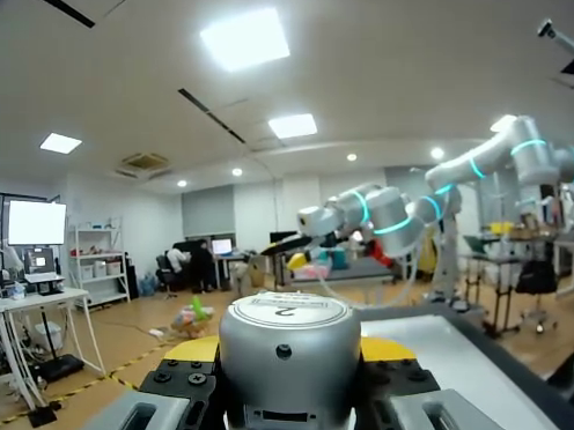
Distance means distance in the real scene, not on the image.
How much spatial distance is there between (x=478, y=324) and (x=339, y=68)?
273.8 centimetres

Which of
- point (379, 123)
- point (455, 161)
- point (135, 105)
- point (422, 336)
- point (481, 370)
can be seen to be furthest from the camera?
point (379, 123)

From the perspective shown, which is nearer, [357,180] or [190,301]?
[190,301]

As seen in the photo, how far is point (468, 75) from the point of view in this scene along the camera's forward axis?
1847 mm

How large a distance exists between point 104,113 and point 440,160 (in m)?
5.90

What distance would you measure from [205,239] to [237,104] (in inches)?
129.59

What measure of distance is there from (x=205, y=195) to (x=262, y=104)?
3.24 metres

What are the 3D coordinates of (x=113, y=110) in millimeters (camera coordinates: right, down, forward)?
(-1985, -1245, 2117)

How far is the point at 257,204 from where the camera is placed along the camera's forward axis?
525.1cm

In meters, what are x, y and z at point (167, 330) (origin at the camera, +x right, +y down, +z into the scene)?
(-1.514, 1.408, 2.558)

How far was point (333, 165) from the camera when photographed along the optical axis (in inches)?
192.86

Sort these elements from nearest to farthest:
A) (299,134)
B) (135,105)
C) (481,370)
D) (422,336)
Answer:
(481,370) → (422,336) → (135,105) → (299,134)

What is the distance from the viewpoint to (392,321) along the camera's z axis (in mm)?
626

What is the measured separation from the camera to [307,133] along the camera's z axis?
364.4cm

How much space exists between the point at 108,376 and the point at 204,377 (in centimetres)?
227.6

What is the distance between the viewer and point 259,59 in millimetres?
1829

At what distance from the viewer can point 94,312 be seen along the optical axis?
289.7 cm

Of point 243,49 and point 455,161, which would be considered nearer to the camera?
point 455,161

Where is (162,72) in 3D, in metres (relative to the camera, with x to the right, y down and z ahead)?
(-1.169, -1.367, 1.809)

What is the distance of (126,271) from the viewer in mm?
4145

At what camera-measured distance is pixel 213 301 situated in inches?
155.53

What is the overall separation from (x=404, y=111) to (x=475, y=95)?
1074mm

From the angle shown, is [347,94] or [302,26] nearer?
[302,26]
